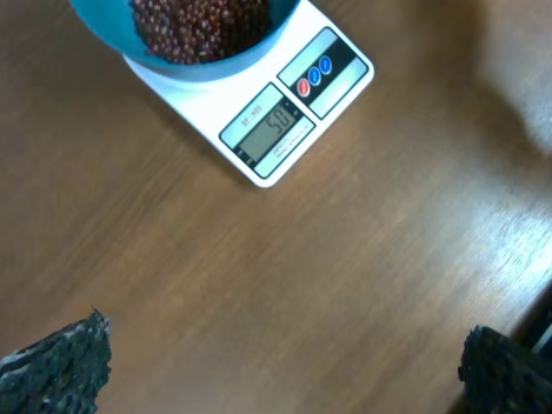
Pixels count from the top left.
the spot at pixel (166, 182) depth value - 13.5 in
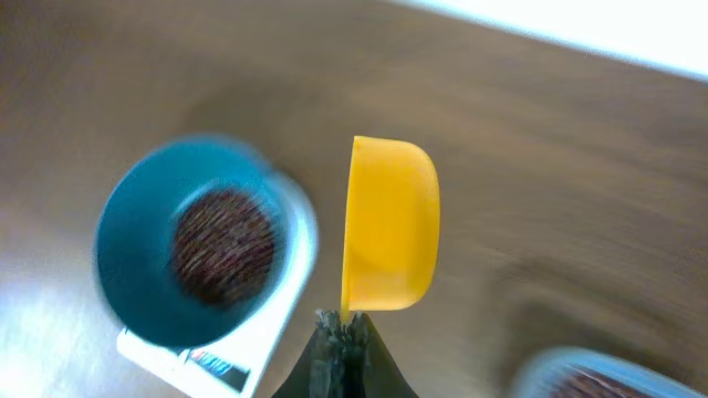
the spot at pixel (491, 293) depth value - 13.1 in
